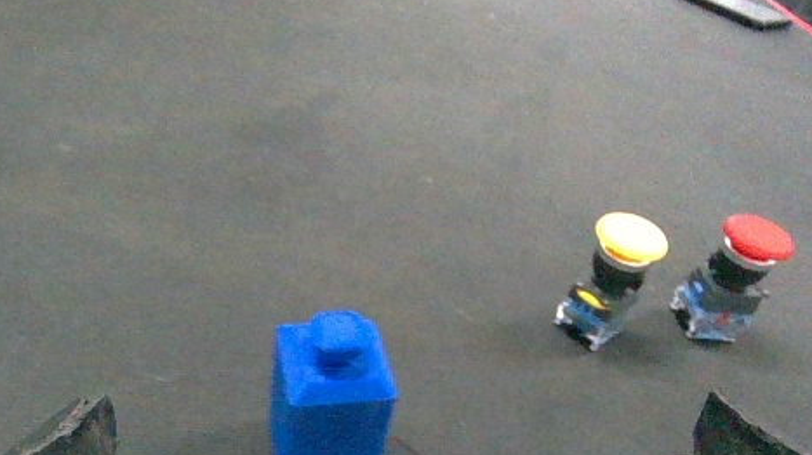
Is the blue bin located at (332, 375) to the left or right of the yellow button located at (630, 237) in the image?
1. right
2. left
2. left
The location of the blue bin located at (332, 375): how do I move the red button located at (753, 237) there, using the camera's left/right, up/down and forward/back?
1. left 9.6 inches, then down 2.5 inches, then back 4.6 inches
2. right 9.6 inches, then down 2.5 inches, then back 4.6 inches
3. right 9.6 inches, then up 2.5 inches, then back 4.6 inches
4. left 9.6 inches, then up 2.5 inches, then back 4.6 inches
1. left 9.6 inches, then down 2.5 inches, then back 4.6 inches
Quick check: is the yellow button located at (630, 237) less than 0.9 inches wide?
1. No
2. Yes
1. No
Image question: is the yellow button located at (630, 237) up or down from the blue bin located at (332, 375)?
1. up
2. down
1. up
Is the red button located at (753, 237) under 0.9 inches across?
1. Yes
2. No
2. No
